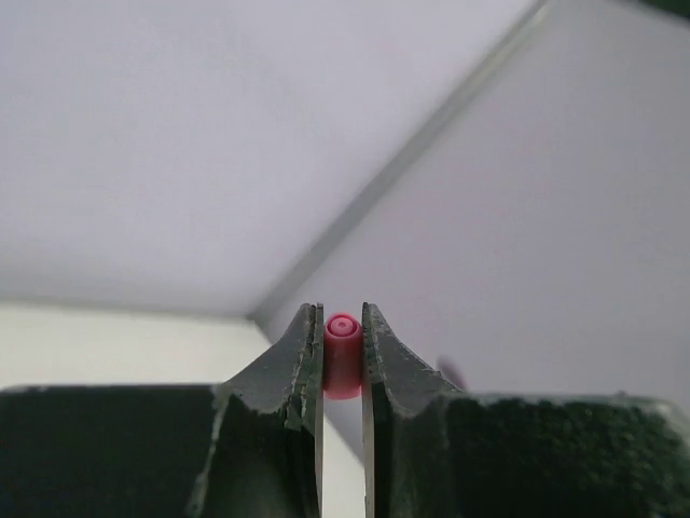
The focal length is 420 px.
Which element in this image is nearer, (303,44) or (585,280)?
(303,44)

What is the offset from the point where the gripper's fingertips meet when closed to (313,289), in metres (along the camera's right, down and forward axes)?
(-0.068, 0.037, 0.736)

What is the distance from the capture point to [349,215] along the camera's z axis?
34.64 inches

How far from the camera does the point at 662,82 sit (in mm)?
684

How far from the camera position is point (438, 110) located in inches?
32.54

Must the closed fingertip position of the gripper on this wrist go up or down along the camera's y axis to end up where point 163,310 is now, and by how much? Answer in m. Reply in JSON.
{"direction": "down", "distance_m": 0.056}

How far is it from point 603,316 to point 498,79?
467 millimetres

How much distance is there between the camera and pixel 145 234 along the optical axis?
57.5cm

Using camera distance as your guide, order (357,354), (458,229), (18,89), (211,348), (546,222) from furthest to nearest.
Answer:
(458,229), (546,222), (211,348), (18,89), (357,354)

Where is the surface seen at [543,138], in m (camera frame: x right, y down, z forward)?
(0.352, -0.221, 0.745)

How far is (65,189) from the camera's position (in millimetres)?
456

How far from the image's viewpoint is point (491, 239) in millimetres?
763

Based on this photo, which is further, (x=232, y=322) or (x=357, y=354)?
(x=232, y=322)

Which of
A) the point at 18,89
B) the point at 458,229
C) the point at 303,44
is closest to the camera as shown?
the point at 18,89

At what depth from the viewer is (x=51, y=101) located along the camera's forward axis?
39.1 centimetres

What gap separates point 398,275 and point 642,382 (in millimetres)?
427

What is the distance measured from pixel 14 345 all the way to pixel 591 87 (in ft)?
2.97

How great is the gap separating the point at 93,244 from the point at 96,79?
0.21m

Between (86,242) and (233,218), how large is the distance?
21.8cm

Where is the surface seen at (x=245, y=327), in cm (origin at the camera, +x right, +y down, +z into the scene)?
(-19.4, 12.4, 81.7)

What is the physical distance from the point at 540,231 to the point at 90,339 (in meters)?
0.70

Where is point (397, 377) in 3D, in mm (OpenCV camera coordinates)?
(10, 22, 83)

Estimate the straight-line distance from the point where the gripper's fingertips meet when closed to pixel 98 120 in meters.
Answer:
0.41

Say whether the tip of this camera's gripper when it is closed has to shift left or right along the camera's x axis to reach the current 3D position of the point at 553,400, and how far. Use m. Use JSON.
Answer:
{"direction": "right", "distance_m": 0.016}

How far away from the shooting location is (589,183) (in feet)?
2.31

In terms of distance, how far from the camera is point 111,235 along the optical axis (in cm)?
53.7
